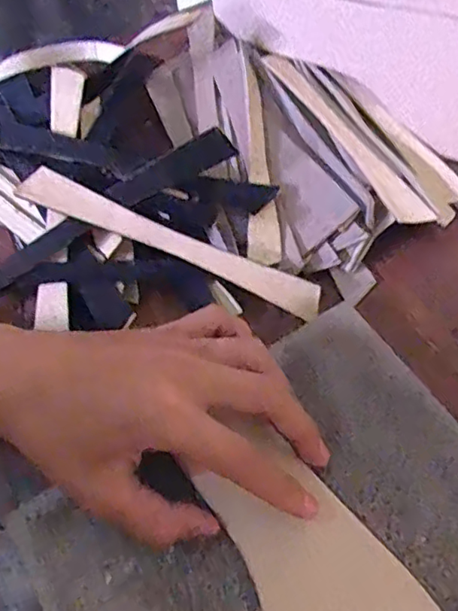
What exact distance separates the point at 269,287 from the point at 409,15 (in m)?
0.211

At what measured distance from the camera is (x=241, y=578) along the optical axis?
28.1 centimetres

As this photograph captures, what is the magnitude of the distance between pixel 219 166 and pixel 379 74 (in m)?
0.145

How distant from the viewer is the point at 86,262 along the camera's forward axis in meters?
0.361

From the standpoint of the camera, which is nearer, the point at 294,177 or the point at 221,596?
the point at 221,596

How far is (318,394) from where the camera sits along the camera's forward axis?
0.315m

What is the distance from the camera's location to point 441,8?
1.203ft

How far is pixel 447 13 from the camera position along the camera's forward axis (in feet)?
1.195

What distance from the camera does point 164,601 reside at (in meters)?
0.279

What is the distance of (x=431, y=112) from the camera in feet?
1.271

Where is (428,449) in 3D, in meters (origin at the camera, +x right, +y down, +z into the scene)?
(0.102, 0.073, 0.303)

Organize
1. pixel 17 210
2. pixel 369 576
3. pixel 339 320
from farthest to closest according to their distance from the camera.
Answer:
pixel 17 210 → pixel 339 320 → pixel 369 576

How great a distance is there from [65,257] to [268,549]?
20.1 centimetres

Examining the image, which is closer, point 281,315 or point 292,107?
point 281,315

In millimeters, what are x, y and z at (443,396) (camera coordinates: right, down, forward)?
(122, 51, 337)

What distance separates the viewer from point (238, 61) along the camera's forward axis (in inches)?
16.92

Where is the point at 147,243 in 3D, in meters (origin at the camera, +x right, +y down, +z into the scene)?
(-0.047, -0.037, 0.345)

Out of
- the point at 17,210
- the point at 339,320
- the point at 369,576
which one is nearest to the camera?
the point at 369,576

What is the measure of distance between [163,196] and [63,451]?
162 millimetres

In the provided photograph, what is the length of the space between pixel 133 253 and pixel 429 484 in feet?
0.685

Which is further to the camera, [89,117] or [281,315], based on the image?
[89,117]

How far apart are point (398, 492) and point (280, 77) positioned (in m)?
0.295

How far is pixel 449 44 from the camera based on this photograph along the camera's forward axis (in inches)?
14.49
